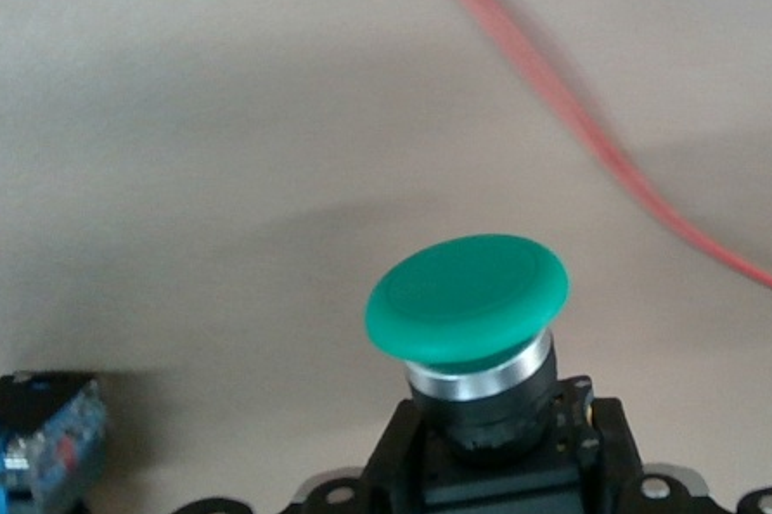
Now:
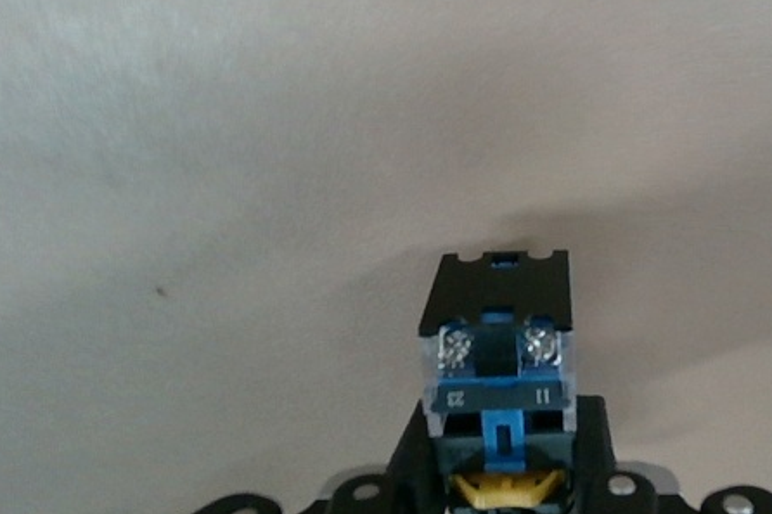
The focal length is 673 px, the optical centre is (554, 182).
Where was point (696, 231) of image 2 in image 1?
[199, 362]
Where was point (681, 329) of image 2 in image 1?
[191, 433]
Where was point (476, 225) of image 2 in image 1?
[21, 338]
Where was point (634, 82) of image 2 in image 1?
[145, 253]
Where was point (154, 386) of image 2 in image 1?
out of view
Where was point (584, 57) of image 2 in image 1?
[105, 231]
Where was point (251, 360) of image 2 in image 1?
out of view
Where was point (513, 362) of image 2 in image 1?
moved
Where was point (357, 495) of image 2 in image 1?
on the gripper
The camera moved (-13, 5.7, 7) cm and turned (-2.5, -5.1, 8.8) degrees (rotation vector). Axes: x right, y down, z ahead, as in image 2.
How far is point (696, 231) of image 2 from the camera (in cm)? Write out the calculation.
Match in image 1: (199, 362)
Lens distortion: small
Corrected for the turn = (199, 362) rotated by (2.5, 5.1, -8.8) degrees = (303, 369)
Shift in x = 303 − 696 = -393 px
Pixels from centre = 303 − 554 = -251 px
Depth = (focal length × move right − pixels from centre × move ahead) / shift = (673 × (-13) − (-251) × 7) / (-393) = (-8749 − (-1757)) / (-393) = -6992 / (-393) = 17.8 cm
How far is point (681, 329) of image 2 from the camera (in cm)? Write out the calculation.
Match in image 1: (191, 433)
Lens distortion: small
Corrected for the turn = (191, 433) rotated by (2.5, 5.1, -8.8) degrees = (307, 436)
Shift in x = 307 − 681 = -374 px
Pixels from centre = 307 − 554 = -247 px
Depth = (focal length × move right − pixels from centre × move ahead) / shift = (673 × (-13) − (-247) × 7) / (-374) = (-8749 − (-1729)) / (-374) = -7020 / (-374) = 18.8 cm
